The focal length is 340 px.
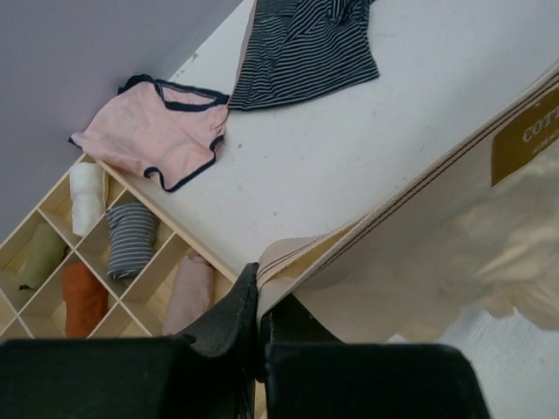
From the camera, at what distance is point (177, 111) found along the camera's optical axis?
1.806 feet

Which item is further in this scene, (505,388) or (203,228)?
(203,228)

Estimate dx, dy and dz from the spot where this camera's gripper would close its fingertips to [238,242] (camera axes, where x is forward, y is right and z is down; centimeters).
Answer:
(30.7, -5.4, 1.5)

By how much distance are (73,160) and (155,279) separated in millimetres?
292

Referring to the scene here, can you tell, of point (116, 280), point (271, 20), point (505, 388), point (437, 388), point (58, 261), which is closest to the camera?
point (437, 388)

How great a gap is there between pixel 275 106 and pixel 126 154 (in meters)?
0.234

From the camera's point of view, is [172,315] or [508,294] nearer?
[508,294]

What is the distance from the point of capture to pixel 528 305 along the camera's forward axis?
34.1 centimetres

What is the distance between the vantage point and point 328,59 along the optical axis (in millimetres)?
514

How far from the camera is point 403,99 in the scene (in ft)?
1.537

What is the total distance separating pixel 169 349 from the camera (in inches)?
1.31

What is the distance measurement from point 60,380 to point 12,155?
615 mm

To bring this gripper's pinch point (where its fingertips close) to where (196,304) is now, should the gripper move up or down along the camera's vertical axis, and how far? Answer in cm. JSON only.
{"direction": "down", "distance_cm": 8.4}

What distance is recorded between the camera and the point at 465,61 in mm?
466

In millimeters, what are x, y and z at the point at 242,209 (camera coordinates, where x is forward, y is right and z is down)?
(471, -59, -3)

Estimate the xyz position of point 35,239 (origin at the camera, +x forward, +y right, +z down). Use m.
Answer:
(0.483, -0.359, 0.039)

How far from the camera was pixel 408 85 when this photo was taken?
1.558ft

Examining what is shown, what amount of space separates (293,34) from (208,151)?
0.225 m

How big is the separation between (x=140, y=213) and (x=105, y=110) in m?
0.221

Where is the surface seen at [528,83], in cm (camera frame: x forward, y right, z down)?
(43.1, 31.2, -16.5)

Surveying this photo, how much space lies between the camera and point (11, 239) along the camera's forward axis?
0.494m

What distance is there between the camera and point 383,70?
0.492m

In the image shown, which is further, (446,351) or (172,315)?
(172,315)

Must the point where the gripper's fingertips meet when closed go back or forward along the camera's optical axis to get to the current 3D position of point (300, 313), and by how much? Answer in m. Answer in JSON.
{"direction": "back", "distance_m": 0.058}

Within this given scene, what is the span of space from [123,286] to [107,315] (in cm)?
4.6

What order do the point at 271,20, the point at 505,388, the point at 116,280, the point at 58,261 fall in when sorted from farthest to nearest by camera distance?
the point at 271,20 > the point at 58,261 > the point at 116,280 > the point at 505,388

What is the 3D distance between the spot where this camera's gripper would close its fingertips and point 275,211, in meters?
0.310
